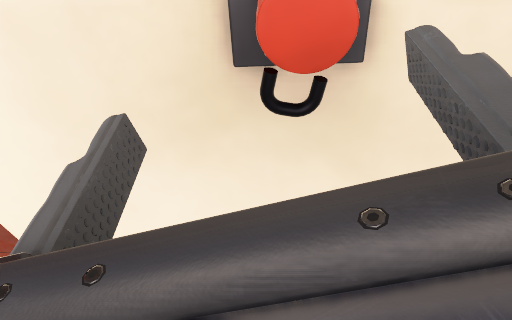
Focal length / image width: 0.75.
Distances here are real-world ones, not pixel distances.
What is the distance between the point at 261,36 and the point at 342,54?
44 millimetres

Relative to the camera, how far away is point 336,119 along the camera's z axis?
1.030 feet

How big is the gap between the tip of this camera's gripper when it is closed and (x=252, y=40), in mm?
116

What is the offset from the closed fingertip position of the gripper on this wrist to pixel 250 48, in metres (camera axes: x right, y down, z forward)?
(-0.006, -0.049, 0.106)

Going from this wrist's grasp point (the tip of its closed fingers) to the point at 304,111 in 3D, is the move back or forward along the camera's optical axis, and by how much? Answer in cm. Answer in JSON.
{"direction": "forward", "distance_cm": 6.7}

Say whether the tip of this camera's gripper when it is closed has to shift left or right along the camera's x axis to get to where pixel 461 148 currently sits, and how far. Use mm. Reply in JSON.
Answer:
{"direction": "right", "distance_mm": 53}

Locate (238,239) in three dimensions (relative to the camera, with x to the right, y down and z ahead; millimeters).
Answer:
(-3, 14, 66)

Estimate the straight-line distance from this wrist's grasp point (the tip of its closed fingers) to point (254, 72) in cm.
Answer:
14.2

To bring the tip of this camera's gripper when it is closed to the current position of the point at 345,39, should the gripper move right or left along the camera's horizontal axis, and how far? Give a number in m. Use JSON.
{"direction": "right", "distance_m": 0.044}

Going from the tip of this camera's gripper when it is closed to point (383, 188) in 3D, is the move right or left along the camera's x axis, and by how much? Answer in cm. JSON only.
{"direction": "right", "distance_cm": 1.9}

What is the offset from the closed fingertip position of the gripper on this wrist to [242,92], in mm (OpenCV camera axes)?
(-13, -27, 146)

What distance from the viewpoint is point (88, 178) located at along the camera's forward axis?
0.413ft

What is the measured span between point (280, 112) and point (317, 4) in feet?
0.20

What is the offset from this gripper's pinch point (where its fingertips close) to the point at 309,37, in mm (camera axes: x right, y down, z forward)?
(25, -38, 46)

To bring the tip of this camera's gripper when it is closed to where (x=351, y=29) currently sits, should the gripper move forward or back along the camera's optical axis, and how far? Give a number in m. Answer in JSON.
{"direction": "forward", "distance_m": 0.043}

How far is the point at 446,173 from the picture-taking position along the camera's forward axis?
6.3cm

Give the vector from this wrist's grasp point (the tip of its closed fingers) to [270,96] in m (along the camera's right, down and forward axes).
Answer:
(0.006, -0.010, 0.063)

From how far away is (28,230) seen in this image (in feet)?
0.37

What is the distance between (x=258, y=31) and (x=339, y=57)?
4.5cm

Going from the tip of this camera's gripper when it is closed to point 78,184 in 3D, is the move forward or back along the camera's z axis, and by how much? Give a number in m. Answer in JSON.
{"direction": "back", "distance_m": 0.029}
